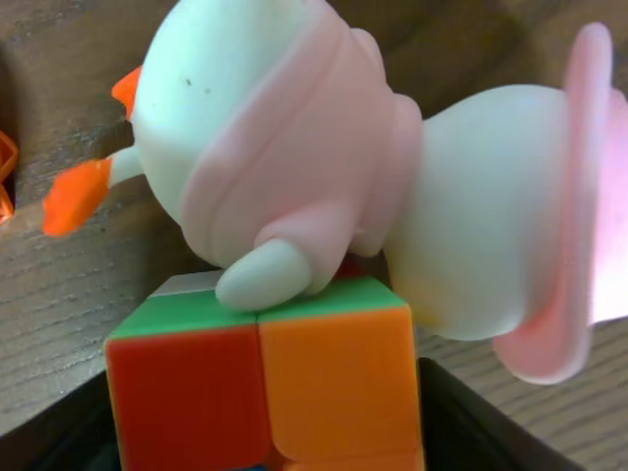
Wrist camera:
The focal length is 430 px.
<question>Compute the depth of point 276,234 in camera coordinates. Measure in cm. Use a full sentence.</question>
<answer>The range from the camera to point 276,234 is 7.1 centimetres.</answer>
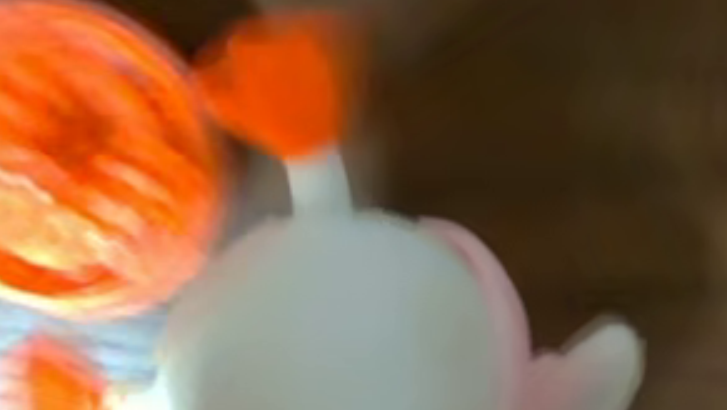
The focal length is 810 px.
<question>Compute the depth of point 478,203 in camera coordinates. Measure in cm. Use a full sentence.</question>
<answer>The range from the camera to point 478,203 is 15.8 centimetres.</answer>
